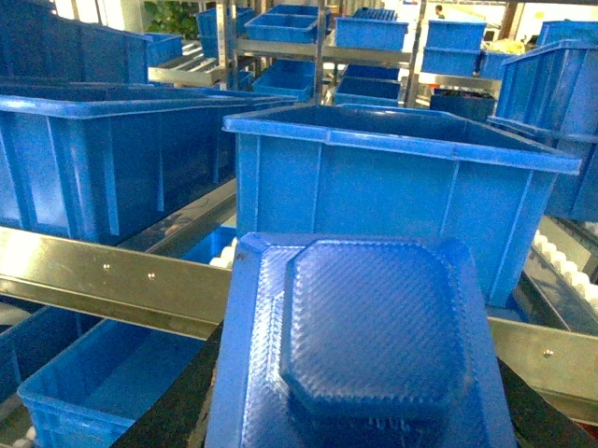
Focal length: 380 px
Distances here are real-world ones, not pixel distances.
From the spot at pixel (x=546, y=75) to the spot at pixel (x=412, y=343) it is 95.7 centimeters.
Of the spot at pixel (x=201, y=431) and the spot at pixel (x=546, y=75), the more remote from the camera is the spot at pixel (x=546, y=75).
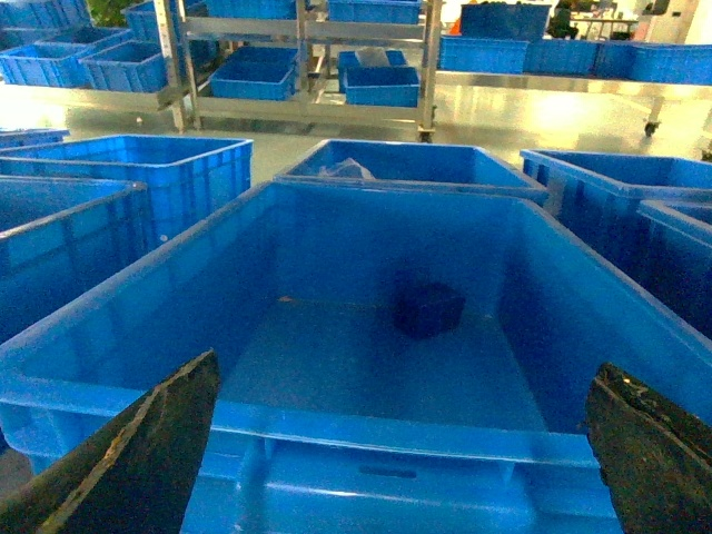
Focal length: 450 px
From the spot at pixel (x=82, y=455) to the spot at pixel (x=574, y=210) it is 75.7 centimeters.
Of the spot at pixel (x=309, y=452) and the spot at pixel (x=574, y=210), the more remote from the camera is the spot at pixel (x=574, y=210).
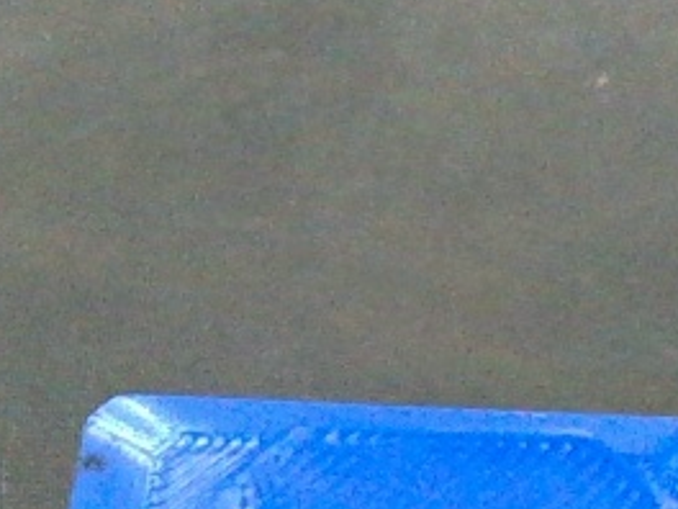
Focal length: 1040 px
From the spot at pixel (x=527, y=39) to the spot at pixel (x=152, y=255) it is 21.8 centimeters.
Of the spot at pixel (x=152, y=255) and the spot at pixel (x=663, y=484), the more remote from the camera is the spot at pixel (x=152, y=255).
